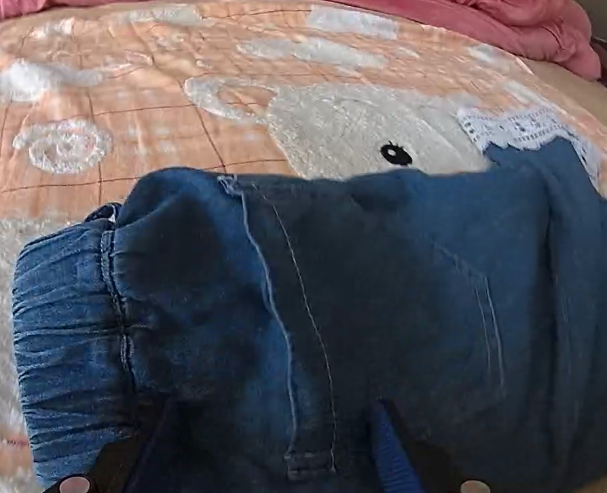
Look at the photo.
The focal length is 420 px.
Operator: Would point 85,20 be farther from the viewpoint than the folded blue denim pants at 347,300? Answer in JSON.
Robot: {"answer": true}
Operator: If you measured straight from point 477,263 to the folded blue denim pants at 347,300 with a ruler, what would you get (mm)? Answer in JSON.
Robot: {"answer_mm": 77}
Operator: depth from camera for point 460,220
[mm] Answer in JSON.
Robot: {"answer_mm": 190}
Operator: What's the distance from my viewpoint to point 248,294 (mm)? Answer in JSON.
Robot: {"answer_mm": 119}
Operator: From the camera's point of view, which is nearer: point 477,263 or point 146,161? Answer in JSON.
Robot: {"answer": "point 477,263"}
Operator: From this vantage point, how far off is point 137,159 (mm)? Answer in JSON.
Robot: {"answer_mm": 246}
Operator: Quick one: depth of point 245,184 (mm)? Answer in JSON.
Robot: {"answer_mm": 140}
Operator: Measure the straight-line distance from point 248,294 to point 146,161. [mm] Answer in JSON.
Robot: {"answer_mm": 166}
